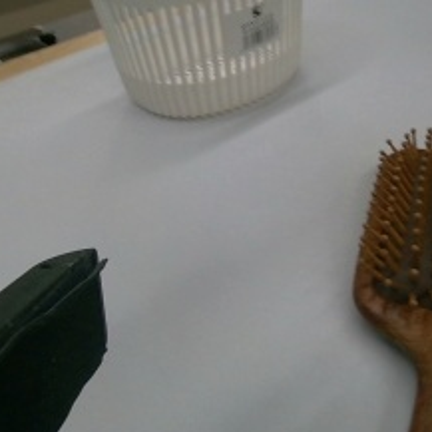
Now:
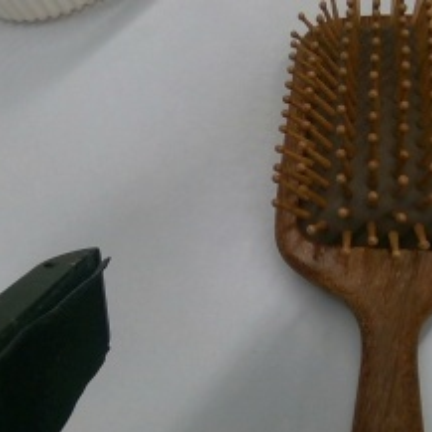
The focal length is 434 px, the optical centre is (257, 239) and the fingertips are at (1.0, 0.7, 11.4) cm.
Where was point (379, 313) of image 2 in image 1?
out of view
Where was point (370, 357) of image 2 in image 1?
[425, 391]
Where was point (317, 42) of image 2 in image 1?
[401, 158]
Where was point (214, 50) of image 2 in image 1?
[314, 157]
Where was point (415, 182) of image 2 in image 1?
out of view
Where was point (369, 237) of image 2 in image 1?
out of view
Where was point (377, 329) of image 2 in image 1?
out of view
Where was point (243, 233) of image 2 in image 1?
[321, 290]
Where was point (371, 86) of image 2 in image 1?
out of view
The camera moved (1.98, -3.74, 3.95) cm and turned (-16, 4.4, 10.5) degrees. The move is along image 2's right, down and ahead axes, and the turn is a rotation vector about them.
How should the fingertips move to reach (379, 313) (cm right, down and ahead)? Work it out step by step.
Same point in image 1: out of view, so can't triangulate
Depth ≈ 13.9 cm
Right of the camera = (x − centre x) × depth / focal length = (379 − 257) × 13.9 / 434 = 3.9 cm
Down from the camera = (y − centre y) × depth / focal length = (313 − 239) × 13.9 / 434 = 2.4 cm
Offset = (right, down, depth) − fingertips = (3.9, 2.4, 13.9) − (1.0, 0.7, 11.4) = (2.9, 1.7, 2.5) cm
Would closing now pinch that exact spot? no
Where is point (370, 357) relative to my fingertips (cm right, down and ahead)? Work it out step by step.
Same point in image 1: (425, 391)
Lens distortion: small
With the camera's turn undone = (425, 391) rotated by (16, -4.4, -10.5) degrees = (393, 235)
Parallax in y = 235 − 357 = -122 px
Pixels from centre = 235 − 239 = -4 px
Depth = (focal length × move down − pixels from centre × move ahead) / parallax = (434 × (-3.74) − (-4) × 3.95) / (-122) = (-1623.16 − (-15.8)) / (-122) = -1607.36 / (-122) = 13.2 cm
Right of the camera = (x − centre x) × depth / focal length = (370 − 257) × 13.2 / 434 = 3.4 cm
Down from the camera = (y − centre y) × depth / focal length = (357 − 239) × 13.2 / 434 = 3.6 cm
Offset = (right, down, depth) − fingertips = (3.4, 3.6, 13.2) − (1.0, 0.7, 11.4) = (2.4, 2.9, 1.8) cm
Would closing now pinch that exact spot? no
